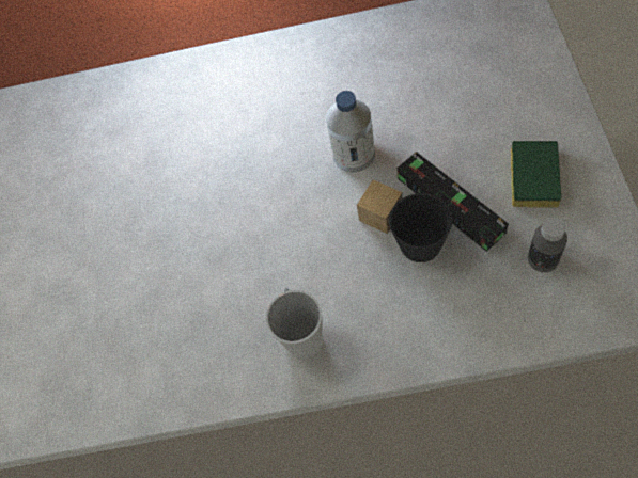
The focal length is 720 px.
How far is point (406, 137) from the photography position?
3.893 ft

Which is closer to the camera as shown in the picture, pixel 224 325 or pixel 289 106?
pixel 224 325

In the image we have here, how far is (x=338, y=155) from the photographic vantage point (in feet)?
3.735

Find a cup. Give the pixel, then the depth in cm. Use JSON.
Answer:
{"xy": [296, 322], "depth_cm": 104.4}

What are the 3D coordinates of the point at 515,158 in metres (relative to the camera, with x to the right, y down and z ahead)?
(0.304, -0.125, 1.109)

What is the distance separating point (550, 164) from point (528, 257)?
6.11 inches

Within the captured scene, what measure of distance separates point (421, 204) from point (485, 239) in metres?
0.106

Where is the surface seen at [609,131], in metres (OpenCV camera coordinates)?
(0.744, -0.275, 1.840)

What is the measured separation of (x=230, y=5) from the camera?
126.7 centimetres

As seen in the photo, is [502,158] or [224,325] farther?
[502,158]

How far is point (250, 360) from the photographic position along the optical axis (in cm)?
104.2

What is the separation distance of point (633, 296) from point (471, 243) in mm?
235

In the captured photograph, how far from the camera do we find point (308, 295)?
969 mm

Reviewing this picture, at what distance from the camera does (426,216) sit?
1079 mm

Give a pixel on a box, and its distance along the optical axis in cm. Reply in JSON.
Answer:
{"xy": [455, 198], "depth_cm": 108.3}

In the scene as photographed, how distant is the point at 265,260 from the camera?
1114 millimetres

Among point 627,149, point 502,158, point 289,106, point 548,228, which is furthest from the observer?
point 627,149

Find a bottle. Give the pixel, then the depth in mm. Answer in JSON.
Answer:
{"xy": [547, 245], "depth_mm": 982}

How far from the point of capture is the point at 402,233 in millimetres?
1091

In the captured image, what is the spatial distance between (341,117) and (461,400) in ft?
2.588
